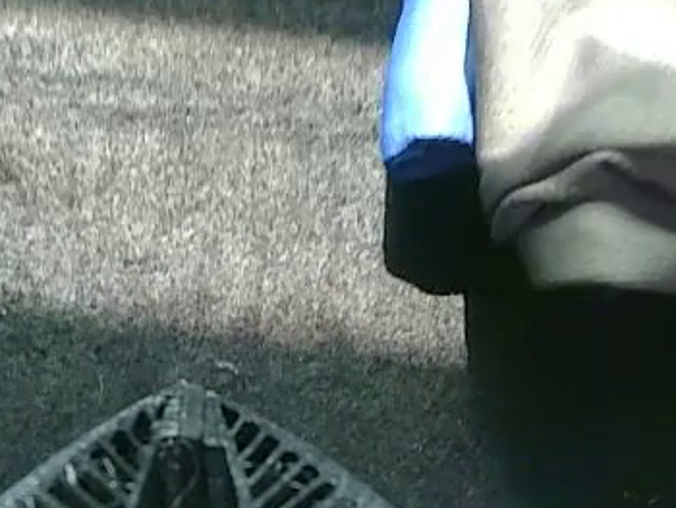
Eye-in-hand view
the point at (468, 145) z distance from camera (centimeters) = 16.7
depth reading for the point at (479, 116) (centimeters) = 16.3
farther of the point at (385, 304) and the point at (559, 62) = point at (385, 304)
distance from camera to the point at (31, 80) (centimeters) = 20.7
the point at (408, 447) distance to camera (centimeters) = 19.3
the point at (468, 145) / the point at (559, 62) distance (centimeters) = 2.2
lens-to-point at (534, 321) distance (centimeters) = 21.0
